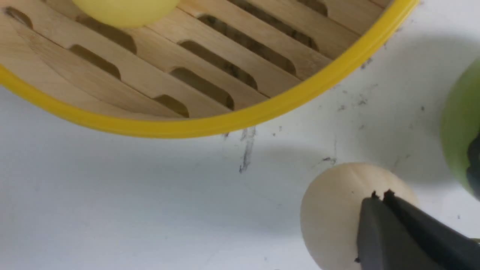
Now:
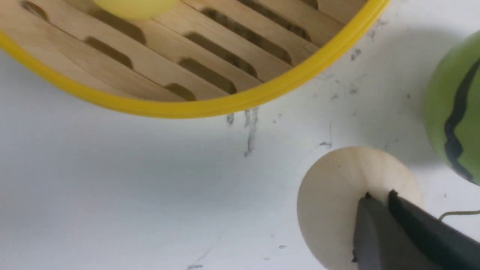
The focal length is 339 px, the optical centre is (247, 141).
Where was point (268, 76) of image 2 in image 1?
[271, 89]
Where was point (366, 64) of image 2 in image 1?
[377, 74]
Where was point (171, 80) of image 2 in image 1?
[162, 91]
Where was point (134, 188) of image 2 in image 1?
[124, 205]
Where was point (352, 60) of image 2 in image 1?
[362, 68]
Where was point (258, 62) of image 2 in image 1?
[259, 73]
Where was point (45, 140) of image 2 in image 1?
[29, 153]
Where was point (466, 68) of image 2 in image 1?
out of view
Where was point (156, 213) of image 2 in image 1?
[149, 232]
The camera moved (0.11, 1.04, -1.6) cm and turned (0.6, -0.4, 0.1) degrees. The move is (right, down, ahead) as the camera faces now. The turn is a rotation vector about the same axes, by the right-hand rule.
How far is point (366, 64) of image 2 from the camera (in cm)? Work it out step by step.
Match in image 1: (377, 74)
Lens distortion: small
Corrected for the turn = (377, 74) rotated by (-0.6, 0.4, -0.1) degrees = (379, 77)
Shift in x = 379 - 366 = 13 px
Pixels from centre = 379 - 247 = 132 px
Depth = (focal length * move right - pixels from centre * move ahead) / shift = (339 * 0.11 - 132 * (-1.6)) / 13 = (37.29 - (-211.2)) / 13 = 248.49 / 13 = 19.1 cm
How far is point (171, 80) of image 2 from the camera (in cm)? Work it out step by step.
Match in image 1: (162, 91)
Lens distortion: small
Corrected for the turn = (162, 91) rotated by (-0.6, 0.4, -0.1) degrees = (165, 95)
Shift in y = 95 - 80 = 15 px
Pixels from centre = 95 - 141 = -46 px
Depth = (focal length * move down - pixels from centre * move ahead) / shift = (339 * 1.04 - (-46) * (-1.6)) / 15 = (352.56 - 73.6) / 15 = 278.96 / 15 = 18.6 cm
